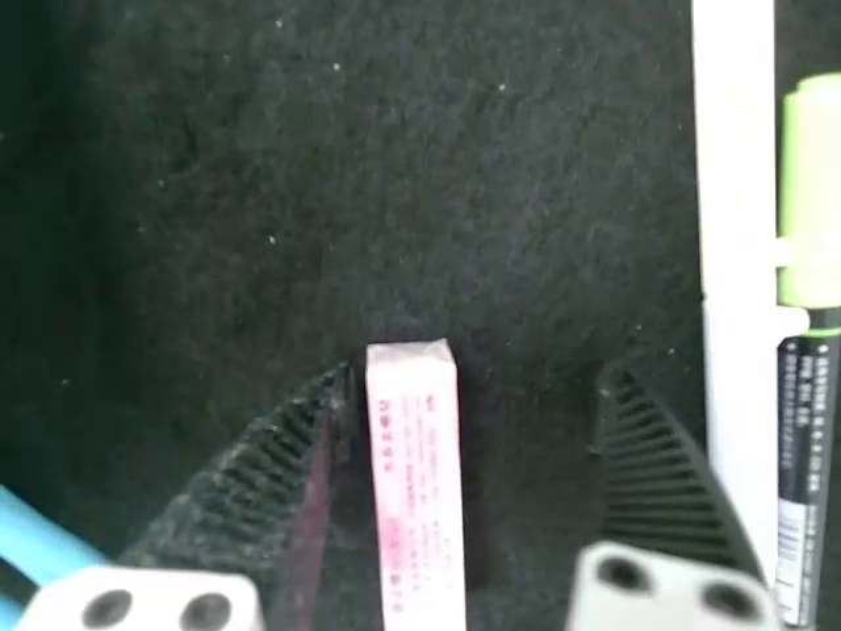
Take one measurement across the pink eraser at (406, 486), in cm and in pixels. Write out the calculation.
True size ≈ 1.7 cm
Opposite edges: (373, 488), (460, 484)
Apparent size = √((460 - 373)² + (488 - 484)²) = 87 px
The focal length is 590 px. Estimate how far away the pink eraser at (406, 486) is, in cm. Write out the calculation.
Distance = focal length × true size / apparent size = 590 × 1.7 / 87 = 11.5 cm
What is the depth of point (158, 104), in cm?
11.1
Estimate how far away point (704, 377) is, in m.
0.12
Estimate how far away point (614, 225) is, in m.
0.12
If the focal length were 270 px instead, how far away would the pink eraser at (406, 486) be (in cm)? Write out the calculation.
Distance = focal length × true size / apparent size = 270 × 1.7 / 87 = 5.3 cm
